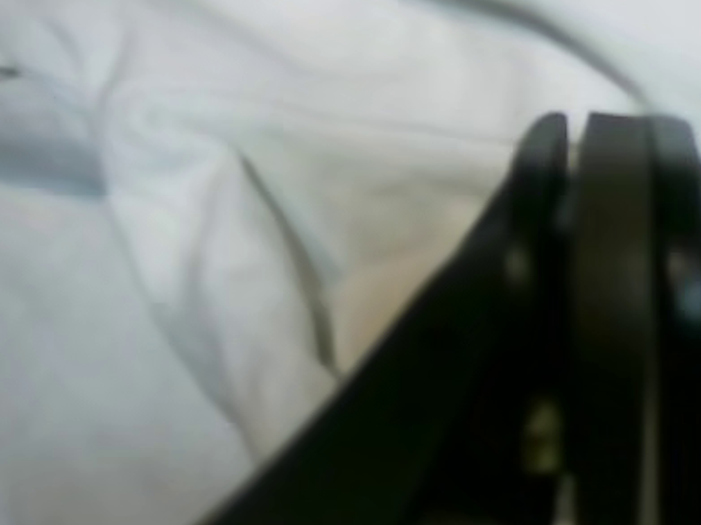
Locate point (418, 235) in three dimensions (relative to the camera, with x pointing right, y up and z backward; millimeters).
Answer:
(12, 5, -169)

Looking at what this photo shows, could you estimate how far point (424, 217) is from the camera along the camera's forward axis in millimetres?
169

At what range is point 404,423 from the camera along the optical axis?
0.243 ft

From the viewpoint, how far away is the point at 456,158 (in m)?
0.17

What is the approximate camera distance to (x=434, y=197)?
16.8 centimetres

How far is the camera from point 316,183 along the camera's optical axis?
17.8 centimetres

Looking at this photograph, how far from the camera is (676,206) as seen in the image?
89 mm

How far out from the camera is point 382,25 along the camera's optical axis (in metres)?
0.18

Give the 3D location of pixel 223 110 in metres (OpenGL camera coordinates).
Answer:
(-0.021, 0.027, -0.185)

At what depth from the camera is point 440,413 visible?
0.07 m

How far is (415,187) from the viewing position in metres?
0.17
